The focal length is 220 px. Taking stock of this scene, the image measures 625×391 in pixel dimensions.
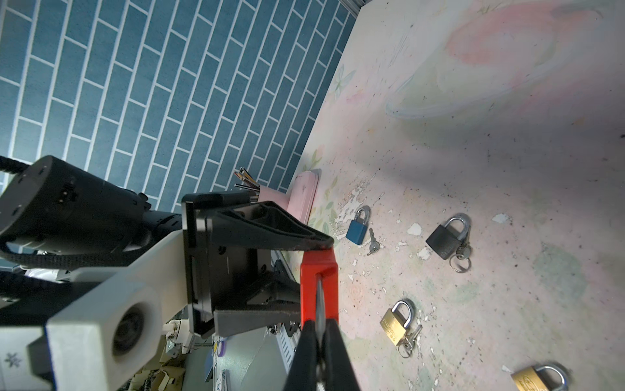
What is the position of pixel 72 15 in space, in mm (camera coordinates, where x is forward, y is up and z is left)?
(465, 373, 516)

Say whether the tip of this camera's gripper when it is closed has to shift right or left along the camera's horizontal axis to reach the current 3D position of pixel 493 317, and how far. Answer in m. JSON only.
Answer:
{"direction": "right", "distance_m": 0.181}

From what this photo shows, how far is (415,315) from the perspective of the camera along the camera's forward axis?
0.950 ft

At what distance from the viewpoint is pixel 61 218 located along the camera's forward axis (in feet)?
0.46

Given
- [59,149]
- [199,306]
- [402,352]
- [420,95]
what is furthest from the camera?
[59,149]

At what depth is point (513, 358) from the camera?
0.20 meters

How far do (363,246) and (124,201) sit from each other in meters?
0.33

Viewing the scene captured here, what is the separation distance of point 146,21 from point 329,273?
713 millimetres

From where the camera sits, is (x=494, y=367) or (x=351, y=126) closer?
(x=494, y=367)

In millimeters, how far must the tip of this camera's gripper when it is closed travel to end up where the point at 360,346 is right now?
305

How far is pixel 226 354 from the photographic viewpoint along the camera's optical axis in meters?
0.79

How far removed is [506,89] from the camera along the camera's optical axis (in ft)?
0.89

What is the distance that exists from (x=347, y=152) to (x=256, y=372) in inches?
22.75

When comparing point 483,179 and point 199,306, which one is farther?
point 483,179

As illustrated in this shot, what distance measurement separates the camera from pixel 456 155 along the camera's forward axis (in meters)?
0.30

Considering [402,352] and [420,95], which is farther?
[420,95]

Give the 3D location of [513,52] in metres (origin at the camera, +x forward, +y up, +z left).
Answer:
(0.276, 0.179, -0.245)

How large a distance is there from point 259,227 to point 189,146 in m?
0.62

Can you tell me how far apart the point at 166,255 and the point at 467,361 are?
11.69 inches

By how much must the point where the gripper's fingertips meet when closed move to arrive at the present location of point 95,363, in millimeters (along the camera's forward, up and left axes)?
(-13, -4, 81)

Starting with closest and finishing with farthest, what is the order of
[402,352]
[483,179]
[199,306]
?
[199,306] → [483,179] → [402,352]

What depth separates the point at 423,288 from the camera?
0.29 metres

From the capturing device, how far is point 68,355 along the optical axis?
7.8cm

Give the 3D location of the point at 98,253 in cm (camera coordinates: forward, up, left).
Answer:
(16.4, -3.4, 16.4)

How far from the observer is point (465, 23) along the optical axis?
1.135ft

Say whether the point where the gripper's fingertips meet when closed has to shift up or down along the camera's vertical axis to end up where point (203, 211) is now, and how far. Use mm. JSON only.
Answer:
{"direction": "up", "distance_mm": 46}

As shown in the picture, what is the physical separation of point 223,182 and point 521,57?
71.4 centimetres
